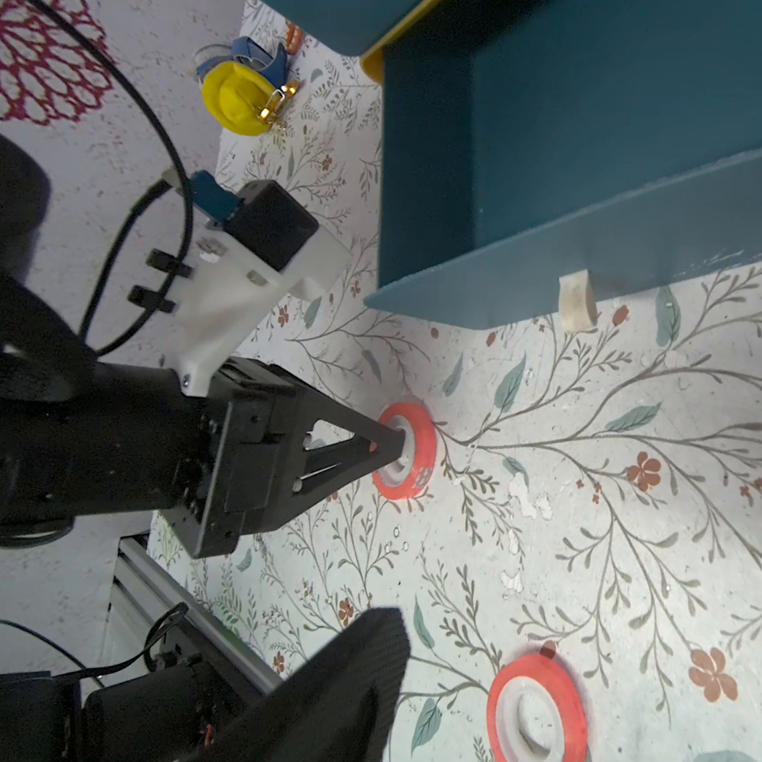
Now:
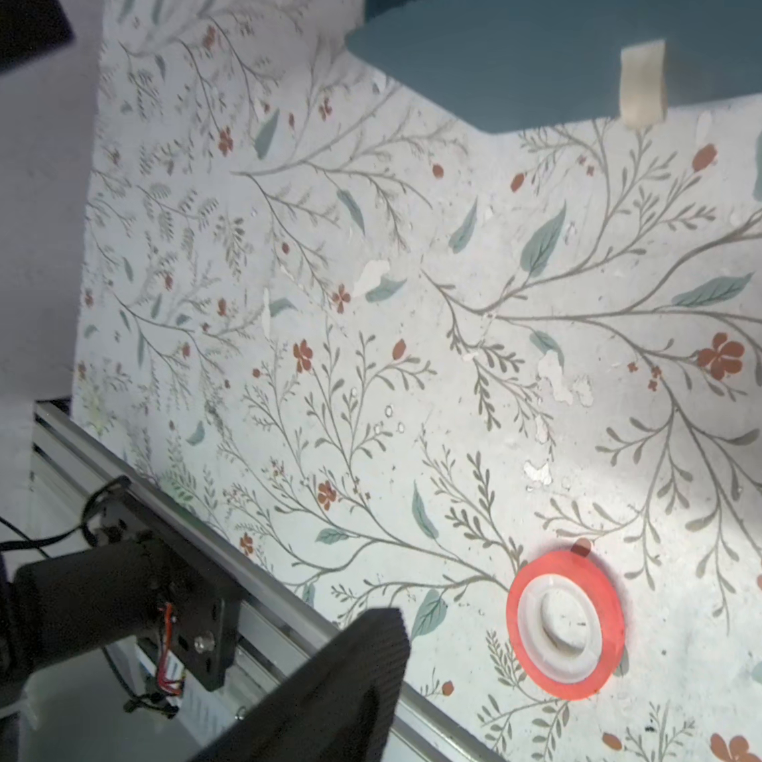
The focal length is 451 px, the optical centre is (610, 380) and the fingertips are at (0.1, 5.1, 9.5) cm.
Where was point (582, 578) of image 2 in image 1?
[548, 679]
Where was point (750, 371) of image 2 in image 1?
[667, 483]
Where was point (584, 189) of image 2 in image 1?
[538, 342]
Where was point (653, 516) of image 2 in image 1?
[603, 616]
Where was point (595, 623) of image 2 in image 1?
[558, 724]
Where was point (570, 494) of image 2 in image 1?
[537, 600]
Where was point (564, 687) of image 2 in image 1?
out of view
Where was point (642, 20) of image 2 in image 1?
[572, 257]
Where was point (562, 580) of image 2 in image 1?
[531, 682]
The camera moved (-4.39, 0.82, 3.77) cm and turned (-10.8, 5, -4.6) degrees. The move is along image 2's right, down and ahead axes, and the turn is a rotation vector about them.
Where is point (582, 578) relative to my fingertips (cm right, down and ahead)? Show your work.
In image 1: (548, 679)
Lens distortion: small
Corrected for the turn = (548, 679) rotated by (10.8, -5, 4.6) degrees = (496, 566)
Shift in x = 496 − 582 = -86 px
Pixels from centre = 496 − 610 = -114 px
Depth = (focal length × move right − pixels from centre × move ahead) ÷ shift = (451 × (-4.39) − (-114) × 3.77) ÷ (-86) = (-1979.89 − (-429.78)) ÷ (-86) = -1550.11 ÷ (-86) = 18.0 cm
Right of the camera ≈ -1.1 cm
Down from the camera ≈ 7.4 cm
From the fingertips = (right, down, depth) − fingertips = (-1.1, 7.4, 18.0) − (0.1, 5.1, 9.5) = (-1.2, 2.3, 8.5) cm
Between the fingers? no
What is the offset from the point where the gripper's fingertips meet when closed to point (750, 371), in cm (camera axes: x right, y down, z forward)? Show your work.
In image 1: (667, 483)
Lens distortion: small
Corrected for the turn = (667, 483) rotated by (10.8, -5, 4.6) degrees = (622, 398)
Shift in x = 622 − 750 = -128 px
Pixels from centre = 622 − 610 = 12 px
Depth = (focal length × move right − pixels from centre × move ahead) ÷ shift = (451 × (-4.39) − 12 × 3.77) ÷ (-128) = (-1979.89 − 45.24) ÷ (-128) = -2025.13 ÷ (-128) = 15.8 cm
Right of the camera = (x − centre x) × depth ÷ focal length = (750 − 610) × 15.8 ÷ 451 = 4.9 cm
Down from the camera = (y − centre y) × depth ÷ focal length = (371 − 380) × 15.8 ÷ 451 = -0.3 cm
From the fingertips = (right, down, depth) − fingertips = (4.9, -0.3, 15.8) − (0.1, 5.1, 9.5) = (4.8, -5.4, 6.3) cm
Between the fingers? no
